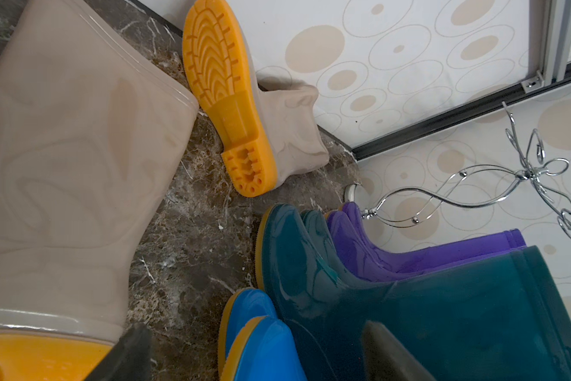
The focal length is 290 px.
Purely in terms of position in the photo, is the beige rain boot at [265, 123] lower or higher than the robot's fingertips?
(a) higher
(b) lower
(a)
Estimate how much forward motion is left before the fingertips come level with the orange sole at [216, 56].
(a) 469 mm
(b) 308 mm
(b)
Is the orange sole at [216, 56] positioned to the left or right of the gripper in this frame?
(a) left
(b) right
(a)
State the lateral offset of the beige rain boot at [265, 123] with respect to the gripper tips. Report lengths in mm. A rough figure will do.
Right: 14 mm.
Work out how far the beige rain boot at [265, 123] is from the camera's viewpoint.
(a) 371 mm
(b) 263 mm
(a)
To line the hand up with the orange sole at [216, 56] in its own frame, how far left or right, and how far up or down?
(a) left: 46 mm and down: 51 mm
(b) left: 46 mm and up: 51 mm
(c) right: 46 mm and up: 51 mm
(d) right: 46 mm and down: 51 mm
(b)
